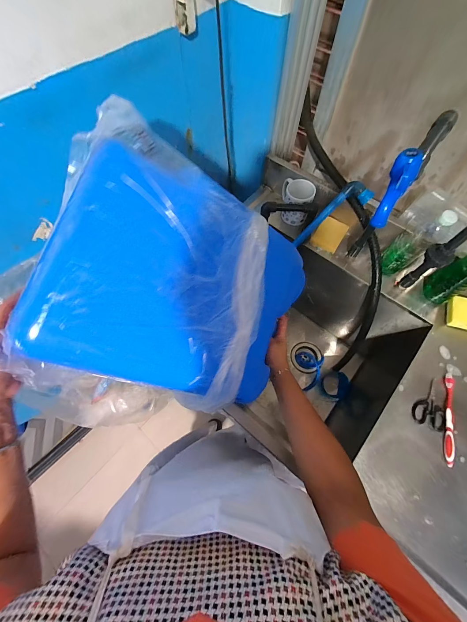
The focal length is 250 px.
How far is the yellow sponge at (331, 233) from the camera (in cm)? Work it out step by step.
Edges: (338, 220), (319, 249)
True span across the line of sight ≈ 9.9 cm
Span in the image = √((338 - 319)² + (249 - 220)²) = 35 px
Distance from the camera = focal length × true span / span in the image = 250 × 9.9 / 35 = 70.7 cm
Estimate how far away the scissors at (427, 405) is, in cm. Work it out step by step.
Edges: (434, 379), (434, 430)
True span across the line of sight ≈ 11.0 cm
Span in the image = 430 - 379 = 51 px
Distance from the camera = focal length × true span / span in the image = 250 × 11.0 / 51 = 53.9 cm
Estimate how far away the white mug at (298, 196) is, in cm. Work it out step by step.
Edges: (298, 178), (298, 226)
True span across the line of sight ≈ 13.8 cm
Span in the image = 226 - 178 = 48 px
Distance from the camera = focal length × true span / span in the image = 250 × 13.8 / 48 = 71.9 cm
